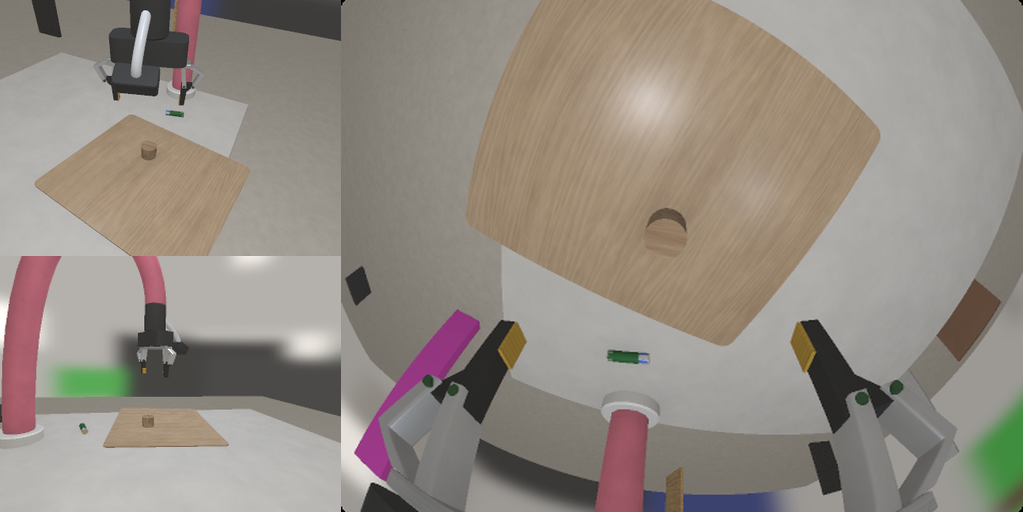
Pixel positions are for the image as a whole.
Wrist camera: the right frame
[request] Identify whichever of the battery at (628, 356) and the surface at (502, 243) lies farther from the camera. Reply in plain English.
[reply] The battery at (628, 356) is further.
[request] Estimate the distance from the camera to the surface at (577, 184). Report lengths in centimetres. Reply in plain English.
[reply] It's roughly 20.8 cm from the lens.
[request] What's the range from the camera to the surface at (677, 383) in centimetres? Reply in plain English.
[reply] About 32.9 cm.
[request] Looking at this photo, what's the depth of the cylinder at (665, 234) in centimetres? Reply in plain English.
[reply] It's about 20.0 cm away.
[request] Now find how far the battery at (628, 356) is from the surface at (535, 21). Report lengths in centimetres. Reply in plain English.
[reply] My estimate is 36.0 cm.
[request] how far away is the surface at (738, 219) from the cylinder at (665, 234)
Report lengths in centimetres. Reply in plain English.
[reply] That's roughly 6.8 cm.
